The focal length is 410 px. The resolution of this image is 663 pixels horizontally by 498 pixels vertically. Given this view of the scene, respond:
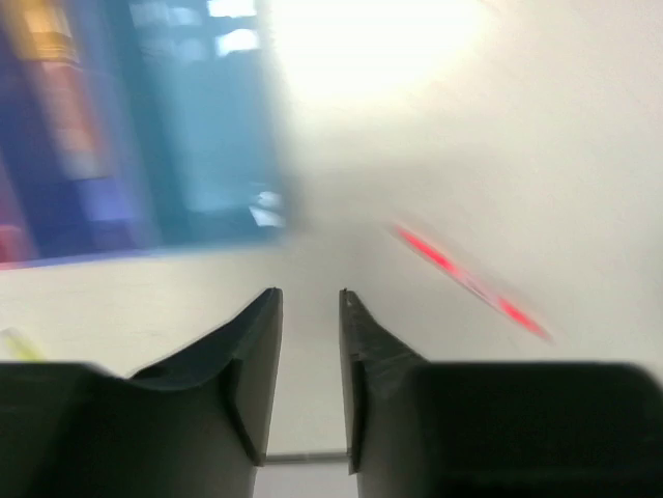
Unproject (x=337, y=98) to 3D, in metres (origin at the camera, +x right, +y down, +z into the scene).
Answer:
(0.009, -0.099, 0.259)

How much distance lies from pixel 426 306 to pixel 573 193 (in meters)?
0.126

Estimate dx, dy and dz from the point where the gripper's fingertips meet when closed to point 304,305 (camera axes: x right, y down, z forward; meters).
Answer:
(-0.010, 0.023, 0.163)

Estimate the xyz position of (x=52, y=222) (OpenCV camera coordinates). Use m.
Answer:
(-0.161, -0.018, 0.239)

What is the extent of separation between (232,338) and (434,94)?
21.8 centimetres

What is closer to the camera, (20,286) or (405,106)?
(405,106)

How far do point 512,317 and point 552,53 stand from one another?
0.591 feet

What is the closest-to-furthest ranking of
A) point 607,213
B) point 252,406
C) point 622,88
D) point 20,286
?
point 252,406, point 622,88, point 607,213, point 20,286

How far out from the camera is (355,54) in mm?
249

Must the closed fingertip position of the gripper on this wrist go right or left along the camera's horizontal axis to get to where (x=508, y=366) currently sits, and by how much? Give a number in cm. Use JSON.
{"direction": "right", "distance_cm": 2.1}

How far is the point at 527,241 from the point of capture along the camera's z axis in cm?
28.4

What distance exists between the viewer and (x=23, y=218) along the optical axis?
22.7 centimetres

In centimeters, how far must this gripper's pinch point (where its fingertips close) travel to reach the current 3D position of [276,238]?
15.0

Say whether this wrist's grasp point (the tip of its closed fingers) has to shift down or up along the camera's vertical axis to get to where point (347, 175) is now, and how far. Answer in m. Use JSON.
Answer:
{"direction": "up", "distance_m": 0.069}

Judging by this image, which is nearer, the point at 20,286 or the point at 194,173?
the point at 194,173

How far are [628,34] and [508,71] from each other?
6.8 centimetres

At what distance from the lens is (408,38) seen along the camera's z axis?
24.5 cm

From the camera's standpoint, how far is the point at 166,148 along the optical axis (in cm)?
27.4

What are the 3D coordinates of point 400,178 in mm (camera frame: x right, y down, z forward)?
(52, -50, 274)

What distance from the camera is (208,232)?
10.52 inches

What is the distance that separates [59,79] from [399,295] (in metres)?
0.265

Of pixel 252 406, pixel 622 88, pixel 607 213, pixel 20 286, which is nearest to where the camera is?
pixel 252 406

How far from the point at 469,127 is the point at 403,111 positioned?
4.4 cm

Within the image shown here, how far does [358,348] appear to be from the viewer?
9.0 cm

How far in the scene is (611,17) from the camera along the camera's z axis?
9.21 inches

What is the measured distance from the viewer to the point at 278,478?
0.376m

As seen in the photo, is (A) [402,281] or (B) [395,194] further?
(A) [402,281]
